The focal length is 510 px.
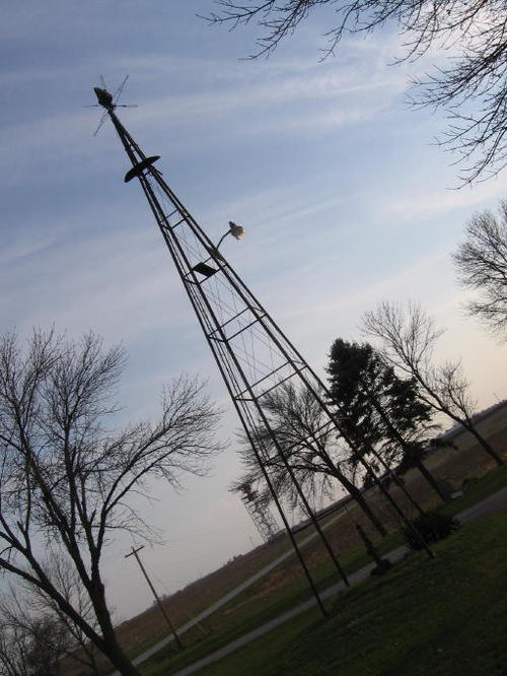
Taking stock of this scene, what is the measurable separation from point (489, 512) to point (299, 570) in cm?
2214

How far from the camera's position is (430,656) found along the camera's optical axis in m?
6.23

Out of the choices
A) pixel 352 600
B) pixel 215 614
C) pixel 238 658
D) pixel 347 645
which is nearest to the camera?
pixel 347 645

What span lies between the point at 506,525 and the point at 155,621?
58753mm

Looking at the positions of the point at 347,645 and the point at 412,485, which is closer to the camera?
the point at 347,645

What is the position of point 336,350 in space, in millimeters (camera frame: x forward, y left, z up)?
(27375, -4463, -684)

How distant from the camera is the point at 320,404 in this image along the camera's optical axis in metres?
10.1

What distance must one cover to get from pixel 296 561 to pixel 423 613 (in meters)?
35.5

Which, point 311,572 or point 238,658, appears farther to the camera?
point 311,572

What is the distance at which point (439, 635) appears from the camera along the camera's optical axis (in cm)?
672

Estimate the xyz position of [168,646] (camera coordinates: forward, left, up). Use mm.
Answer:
(30016, 5013, -18222)

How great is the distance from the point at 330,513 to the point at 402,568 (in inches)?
122

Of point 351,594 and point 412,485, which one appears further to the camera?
point 412,485

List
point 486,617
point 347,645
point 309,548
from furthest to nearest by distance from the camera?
point 309,548, point 347,645, point 486,617

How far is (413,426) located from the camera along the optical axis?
87.6 ft

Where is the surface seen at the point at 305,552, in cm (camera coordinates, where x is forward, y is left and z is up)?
(4031, -415, -1705)

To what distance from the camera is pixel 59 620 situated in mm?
24062

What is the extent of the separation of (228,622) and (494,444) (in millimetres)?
23252

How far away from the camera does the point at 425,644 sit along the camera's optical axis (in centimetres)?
669

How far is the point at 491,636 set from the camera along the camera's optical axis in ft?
19.0

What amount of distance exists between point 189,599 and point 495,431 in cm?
4254

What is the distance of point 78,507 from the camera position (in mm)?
12039

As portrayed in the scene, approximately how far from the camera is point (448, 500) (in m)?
23.1
